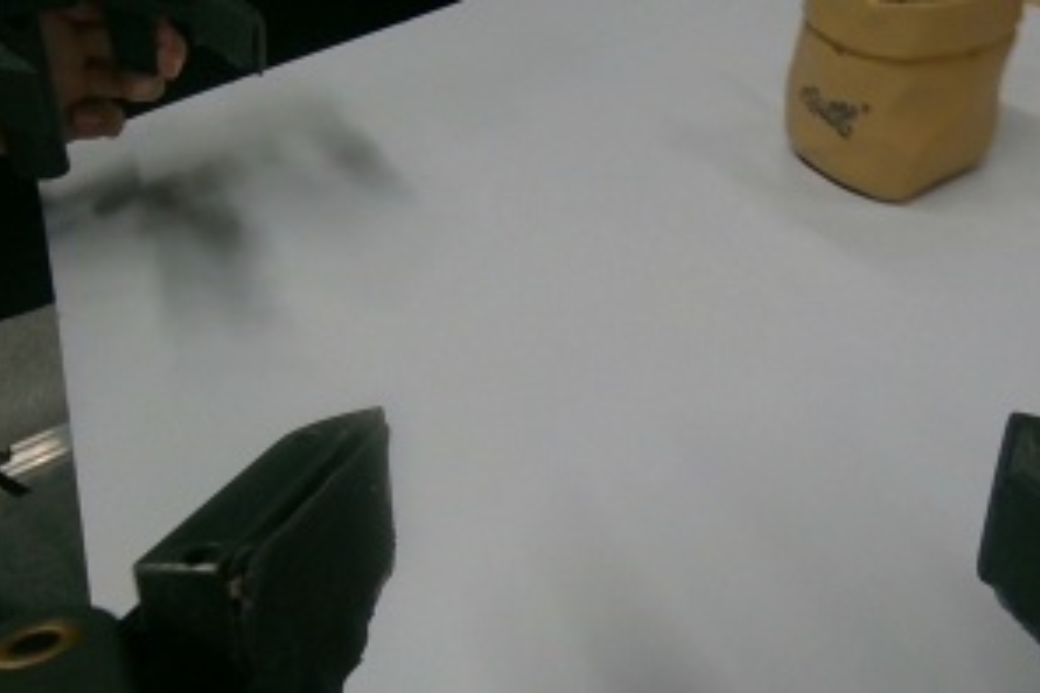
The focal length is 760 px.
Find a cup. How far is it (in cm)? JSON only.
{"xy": [901, 85], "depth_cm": 26.9}
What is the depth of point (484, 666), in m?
0.197
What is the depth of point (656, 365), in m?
0.262
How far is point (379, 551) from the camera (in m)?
0.087
